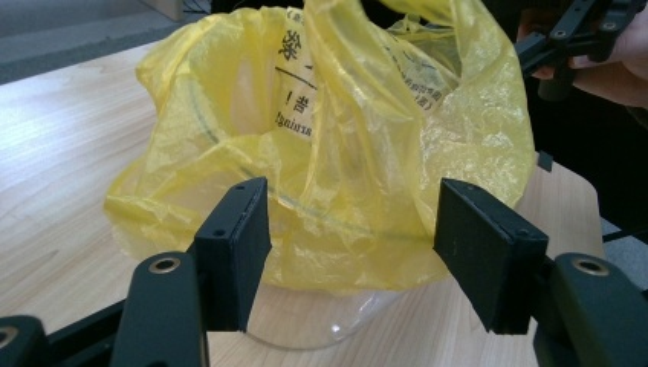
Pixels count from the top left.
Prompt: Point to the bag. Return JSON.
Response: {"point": [344, 153]}

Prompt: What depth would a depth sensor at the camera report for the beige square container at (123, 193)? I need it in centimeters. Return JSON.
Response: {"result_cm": null}

